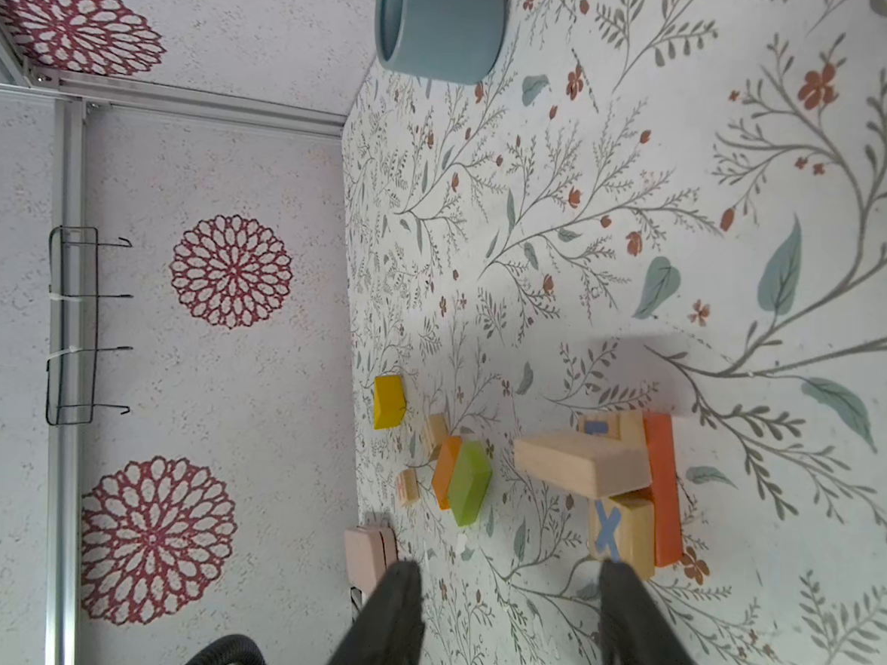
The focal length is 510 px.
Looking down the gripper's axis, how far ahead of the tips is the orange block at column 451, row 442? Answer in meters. About 0.273 meters.
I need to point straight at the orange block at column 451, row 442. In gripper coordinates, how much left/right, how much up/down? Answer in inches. Left by 1.8 inches, down by 8.1 inches.
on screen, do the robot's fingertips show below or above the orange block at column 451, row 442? Below.
